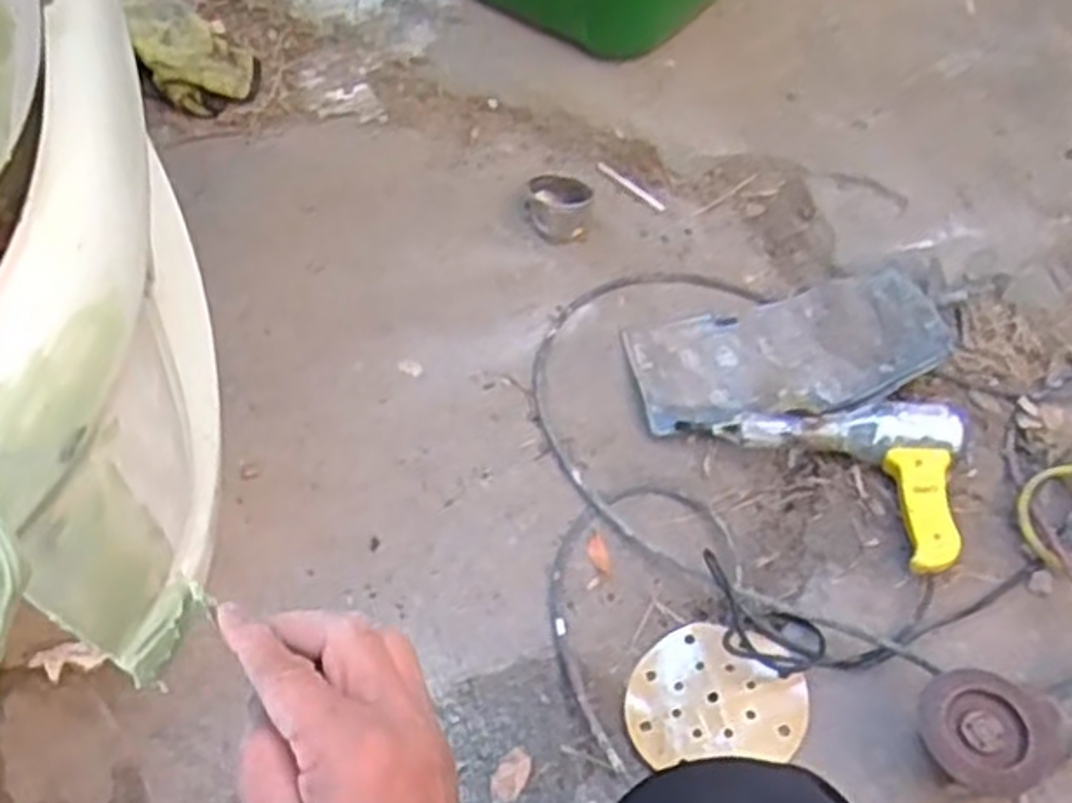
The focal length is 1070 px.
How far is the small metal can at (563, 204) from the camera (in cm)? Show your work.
Edges: (523, 203), (593, 203)
Actual span ~ 7.4 cm
Apparent span = 593 - 523 = 70 px
Depth = focal length * actual span / apparent span = 1070 * 7.4 / 70 = 113.1 cm
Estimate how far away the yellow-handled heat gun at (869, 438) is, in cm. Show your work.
Edges: (739, 415), (956, 563)
Actual span ~ 23.1 cm
Apparent span = sqrt((956 - 739)**2 + (563 - 415)**2) = 263 px
Depth = focal length * actual span / apparent span = 1070 * 23.1 / 263 = 94.0 cm
